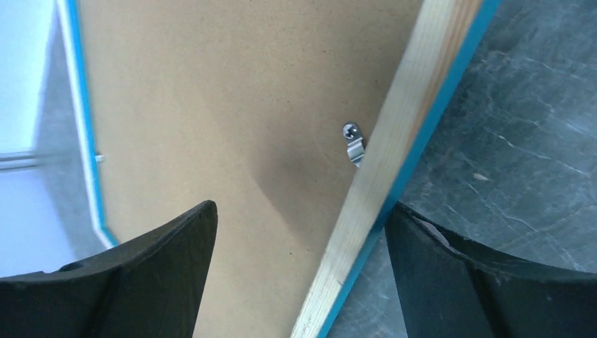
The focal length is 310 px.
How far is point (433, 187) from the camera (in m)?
0.159
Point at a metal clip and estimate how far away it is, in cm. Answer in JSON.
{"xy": [351, 130], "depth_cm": 17.3}
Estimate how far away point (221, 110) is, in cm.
24.1
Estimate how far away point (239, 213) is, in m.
0.249
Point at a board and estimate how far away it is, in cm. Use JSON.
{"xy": [453, 21], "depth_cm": 13.1}
